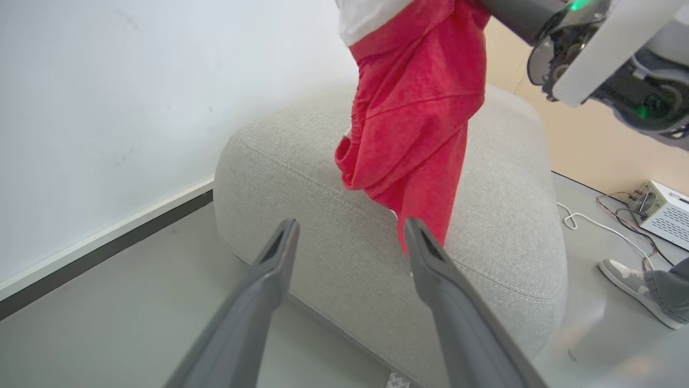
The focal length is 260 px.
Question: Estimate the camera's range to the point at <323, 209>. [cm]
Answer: About 35.0 cm.

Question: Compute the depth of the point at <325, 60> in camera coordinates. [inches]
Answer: About 34.0 in.

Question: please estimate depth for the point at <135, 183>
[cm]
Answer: About 52.5 cm.

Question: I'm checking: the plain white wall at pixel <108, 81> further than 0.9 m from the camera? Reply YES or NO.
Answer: NO.

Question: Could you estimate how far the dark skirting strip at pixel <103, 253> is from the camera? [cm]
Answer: About 52.3 cm.

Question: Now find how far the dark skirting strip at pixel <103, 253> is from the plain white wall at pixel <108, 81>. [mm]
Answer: About 343 mm.

